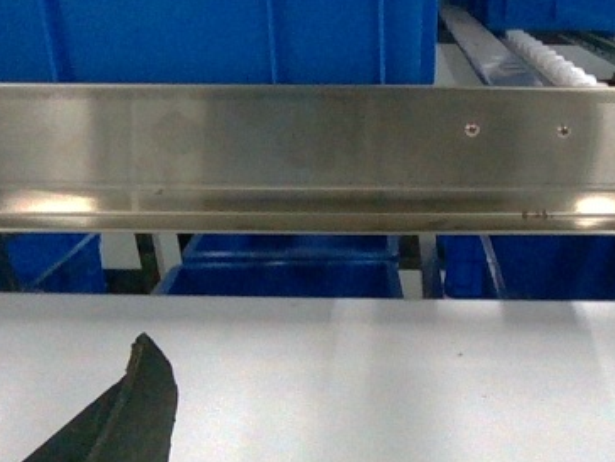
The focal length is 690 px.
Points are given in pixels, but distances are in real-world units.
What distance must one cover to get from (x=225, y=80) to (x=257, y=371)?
195 mm

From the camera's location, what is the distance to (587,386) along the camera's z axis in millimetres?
437

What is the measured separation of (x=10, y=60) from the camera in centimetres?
45.6

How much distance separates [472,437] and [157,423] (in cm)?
35.3

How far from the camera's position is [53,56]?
0.444m

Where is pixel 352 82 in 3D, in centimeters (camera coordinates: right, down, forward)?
(2.9, -9.3, 42.8)

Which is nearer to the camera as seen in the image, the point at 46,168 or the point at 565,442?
the point at 565,442

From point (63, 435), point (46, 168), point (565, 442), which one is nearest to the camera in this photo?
point (63, 435)

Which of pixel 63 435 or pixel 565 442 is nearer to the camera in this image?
pixel 63 435

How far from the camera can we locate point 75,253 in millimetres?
1434

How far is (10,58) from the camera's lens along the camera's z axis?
0.455 metres

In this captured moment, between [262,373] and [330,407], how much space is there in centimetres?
5.7

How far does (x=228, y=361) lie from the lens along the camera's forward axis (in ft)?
1.600

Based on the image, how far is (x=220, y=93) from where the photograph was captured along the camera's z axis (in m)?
0.425

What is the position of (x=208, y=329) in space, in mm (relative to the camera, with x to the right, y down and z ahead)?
(-70, 72, 519)

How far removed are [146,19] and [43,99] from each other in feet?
0.265

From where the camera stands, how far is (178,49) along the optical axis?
43.6 cm

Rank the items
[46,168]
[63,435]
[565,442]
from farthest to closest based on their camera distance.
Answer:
[46,168]
[565,442]
[63,435]

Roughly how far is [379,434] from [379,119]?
19.4cm

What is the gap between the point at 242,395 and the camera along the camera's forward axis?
18.06 inches

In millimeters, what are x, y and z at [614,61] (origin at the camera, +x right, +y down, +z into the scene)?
(370, -205, 782)

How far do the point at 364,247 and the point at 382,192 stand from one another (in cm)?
70.1
